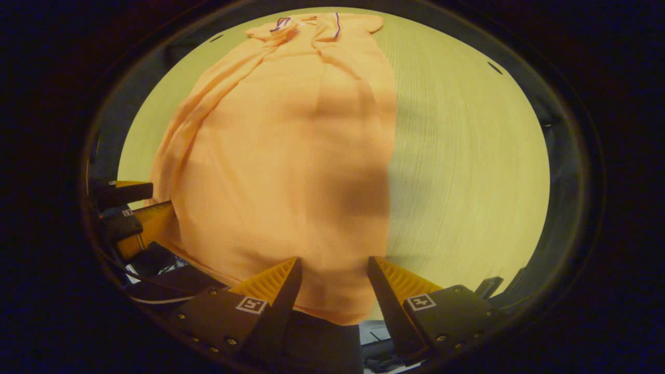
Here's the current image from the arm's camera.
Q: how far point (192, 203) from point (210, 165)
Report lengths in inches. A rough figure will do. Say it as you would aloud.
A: Two inches.
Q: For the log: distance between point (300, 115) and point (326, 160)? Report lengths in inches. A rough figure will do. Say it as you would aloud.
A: Two inches.
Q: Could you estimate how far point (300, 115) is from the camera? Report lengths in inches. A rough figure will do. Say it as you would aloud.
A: Five inches.
